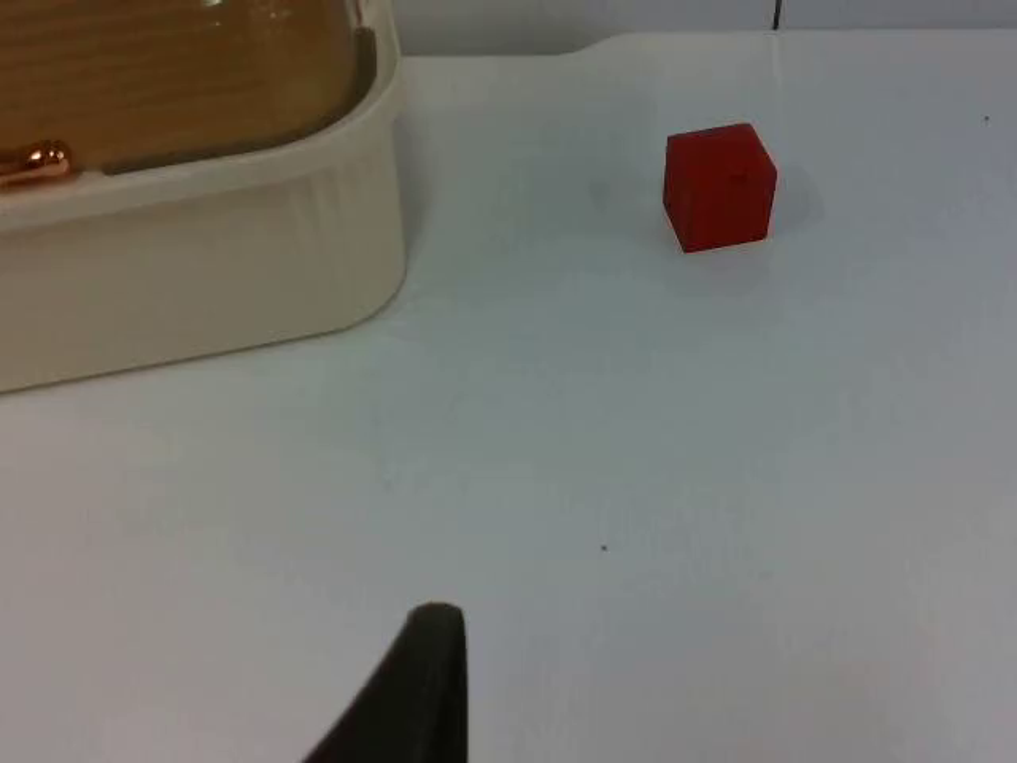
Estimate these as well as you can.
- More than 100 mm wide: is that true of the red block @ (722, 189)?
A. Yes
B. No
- B
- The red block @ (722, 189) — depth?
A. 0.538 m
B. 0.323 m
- A
